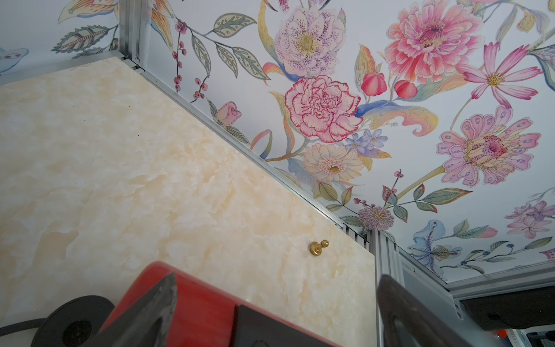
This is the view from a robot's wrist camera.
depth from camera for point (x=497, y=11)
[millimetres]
275 millimetres.
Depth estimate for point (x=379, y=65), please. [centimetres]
35.2 centimetres.
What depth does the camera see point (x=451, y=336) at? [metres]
0.064 metres.
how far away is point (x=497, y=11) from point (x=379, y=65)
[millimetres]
148 millimetres.
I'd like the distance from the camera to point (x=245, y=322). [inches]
4.4 inches.
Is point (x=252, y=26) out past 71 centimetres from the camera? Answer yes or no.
No.
